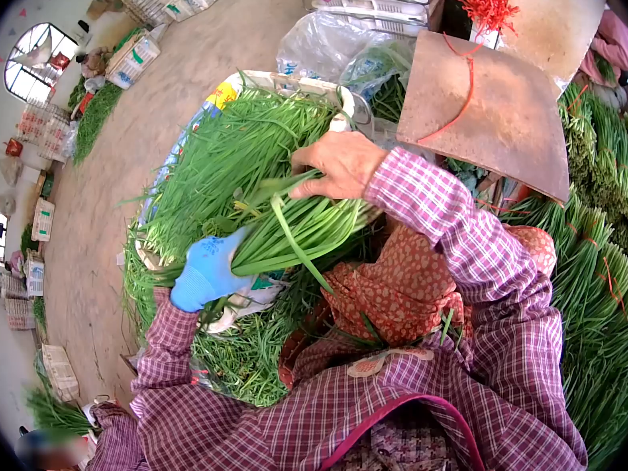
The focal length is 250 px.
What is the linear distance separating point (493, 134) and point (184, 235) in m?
0.792

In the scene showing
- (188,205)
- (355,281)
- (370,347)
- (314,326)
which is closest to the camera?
(370,347)

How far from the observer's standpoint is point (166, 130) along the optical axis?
119.8 centimetres

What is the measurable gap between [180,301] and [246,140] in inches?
18.26

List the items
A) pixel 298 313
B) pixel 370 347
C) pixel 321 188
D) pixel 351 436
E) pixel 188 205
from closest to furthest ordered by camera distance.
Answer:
pixel 351 436
pixel 321 188
pixel 370 347
pixel 188 205
pixel 298 313

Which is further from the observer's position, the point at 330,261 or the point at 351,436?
the point at 330,261

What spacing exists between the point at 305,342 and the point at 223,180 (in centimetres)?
44.4

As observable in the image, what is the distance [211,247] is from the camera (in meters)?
0.302

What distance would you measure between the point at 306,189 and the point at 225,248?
0.132m

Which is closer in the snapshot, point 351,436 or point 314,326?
point 351,436

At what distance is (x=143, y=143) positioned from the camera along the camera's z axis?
1281mm

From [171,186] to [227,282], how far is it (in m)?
0.527

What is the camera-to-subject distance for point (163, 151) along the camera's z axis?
3.919ft

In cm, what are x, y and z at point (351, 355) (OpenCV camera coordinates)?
(6.5, 21.1, 38.9)

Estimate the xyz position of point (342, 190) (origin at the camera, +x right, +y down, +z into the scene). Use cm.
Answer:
(2.9, -4.5, 24.4)

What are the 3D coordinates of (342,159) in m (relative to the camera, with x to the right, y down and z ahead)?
(0.028, -0.074, 0.232)

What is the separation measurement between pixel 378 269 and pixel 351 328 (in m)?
0.121

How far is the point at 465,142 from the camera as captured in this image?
1.268 feet

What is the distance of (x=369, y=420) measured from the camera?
0.500 ft

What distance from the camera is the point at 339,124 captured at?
495 mm

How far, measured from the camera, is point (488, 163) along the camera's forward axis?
0.369m

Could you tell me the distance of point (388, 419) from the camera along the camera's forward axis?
7.62 inches
